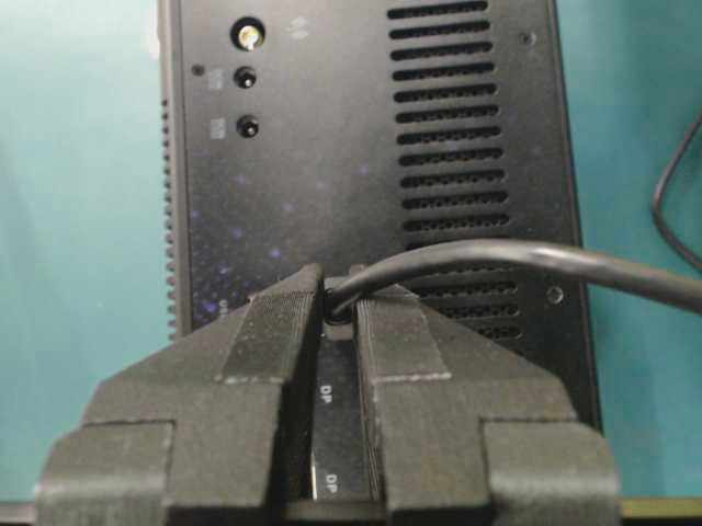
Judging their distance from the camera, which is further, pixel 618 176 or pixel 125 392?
pixel 618 176

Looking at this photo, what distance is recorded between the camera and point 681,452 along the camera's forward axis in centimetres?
36.0

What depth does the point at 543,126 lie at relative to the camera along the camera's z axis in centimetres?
19.6

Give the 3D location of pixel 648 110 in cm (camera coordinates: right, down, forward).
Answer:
(15.7, -8.5, 37.1)

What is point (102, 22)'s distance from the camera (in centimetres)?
39.5

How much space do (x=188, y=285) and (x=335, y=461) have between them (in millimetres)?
63

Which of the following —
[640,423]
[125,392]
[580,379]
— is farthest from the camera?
[640,423]

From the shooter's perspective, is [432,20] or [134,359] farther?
[134,359]

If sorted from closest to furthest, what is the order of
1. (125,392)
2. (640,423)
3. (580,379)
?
1. (125,392)
2. (580,379)
3. (640,423)

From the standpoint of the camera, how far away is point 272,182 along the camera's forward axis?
0.201 m

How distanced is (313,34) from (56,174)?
9.38 inches

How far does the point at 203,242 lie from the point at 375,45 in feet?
0.244

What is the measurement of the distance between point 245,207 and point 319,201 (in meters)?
0.021

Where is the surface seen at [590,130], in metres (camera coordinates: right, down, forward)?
(0.128, -0.075, 0.375)

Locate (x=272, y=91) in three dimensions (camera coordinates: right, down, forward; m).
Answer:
(-0.021, -0.052, 0.204)

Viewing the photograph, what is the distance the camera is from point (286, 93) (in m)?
0.204

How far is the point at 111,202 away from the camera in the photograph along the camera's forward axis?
1.267ft

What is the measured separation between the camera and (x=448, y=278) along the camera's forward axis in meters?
0.194

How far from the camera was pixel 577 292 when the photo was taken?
19.1cm

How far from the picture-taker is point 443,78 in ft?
0.659

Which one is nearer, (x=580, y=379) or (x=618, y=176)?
(x=580, y=379)

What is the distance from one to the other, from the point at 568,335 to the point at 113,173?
0.280 meters
